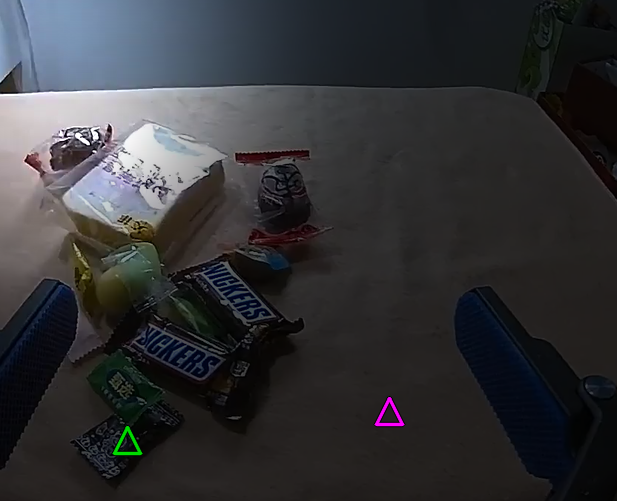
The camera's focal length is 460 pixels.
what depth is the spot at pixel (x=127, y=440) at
194 millimetres

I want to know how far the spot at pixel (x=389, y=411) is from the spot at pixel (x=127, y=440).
129 millimetres

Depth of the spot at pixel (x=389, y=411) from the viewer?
225 millimetres

